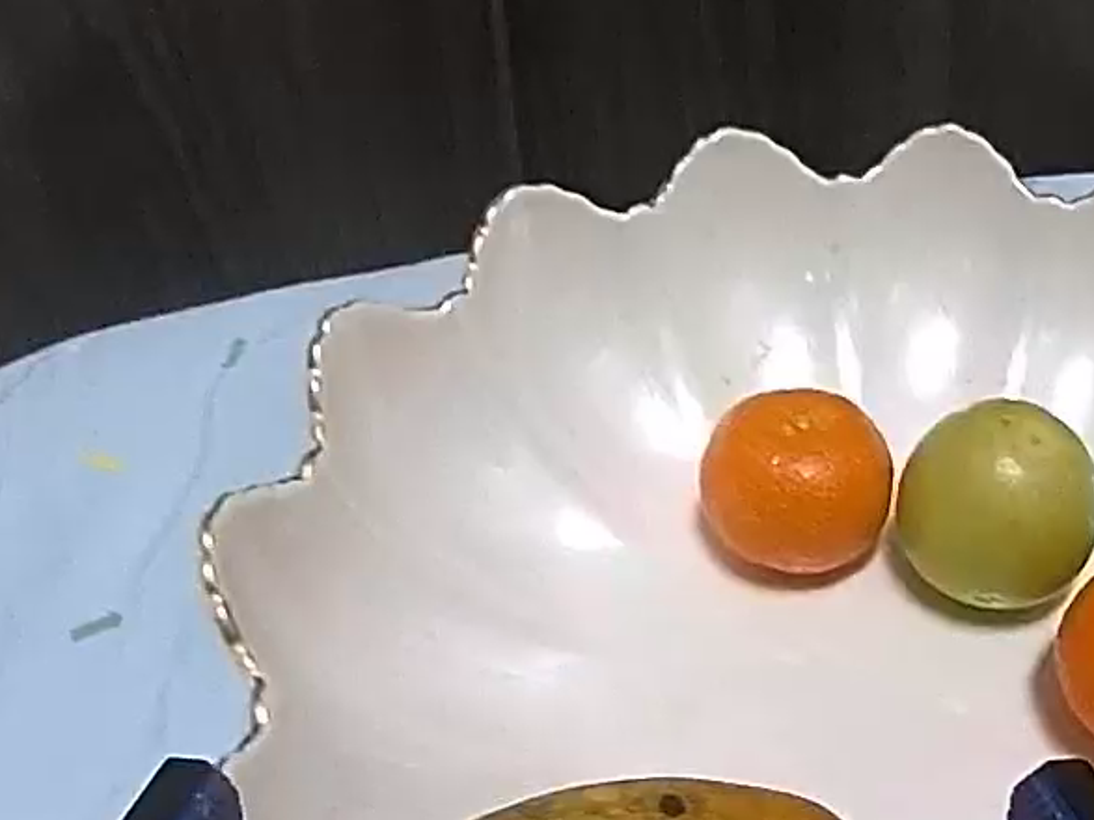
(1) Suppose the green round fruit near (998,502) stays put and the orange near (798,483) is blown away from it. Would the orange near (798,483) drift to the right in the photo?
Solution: No
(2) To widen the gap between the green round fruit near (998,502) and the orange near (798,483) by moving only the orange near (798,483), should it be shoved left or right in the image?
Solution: Left
